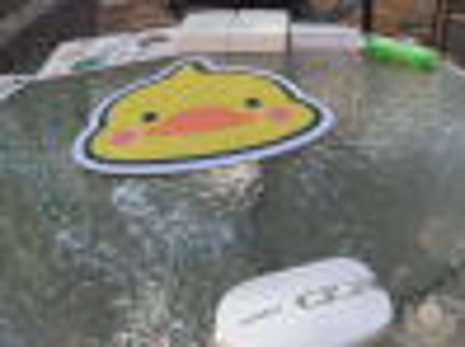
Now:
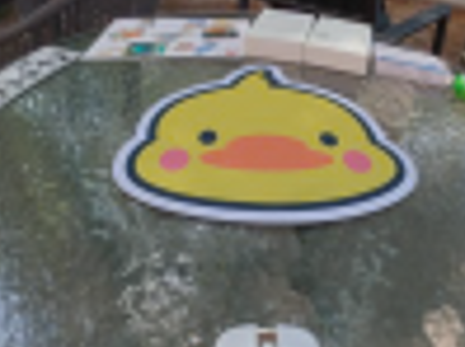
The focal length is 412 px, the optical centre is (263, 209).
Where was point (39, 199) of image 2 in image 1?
[13, 186]
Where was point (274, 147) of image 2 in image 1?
[207, 115]
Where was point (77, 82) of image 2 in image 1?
[33, 99]
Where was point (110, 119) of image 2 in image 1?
[65, 122]
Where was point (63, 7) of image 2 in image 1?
[11, 43]
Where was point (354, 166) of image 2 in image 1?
[276, 118]
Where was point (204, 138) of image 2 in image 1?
[146, 118]
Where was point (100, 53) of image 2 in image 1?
[51, 73]
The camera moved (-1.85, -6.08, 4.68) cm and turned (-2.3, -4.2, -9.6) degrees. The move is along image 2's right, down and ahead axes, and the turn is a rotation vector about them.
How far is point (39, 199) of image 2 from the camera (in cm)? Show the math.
Same point in image 1: (13, 186)
Lens distortion: too large to triangulate
Estimated depth ≈ 28.7 cm
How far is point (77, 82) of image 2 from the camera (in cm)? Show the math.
Same point in image 1: (33, 99)
Lens distortion: too large to triangulate
Estimated depth ≈ 42.2 cm
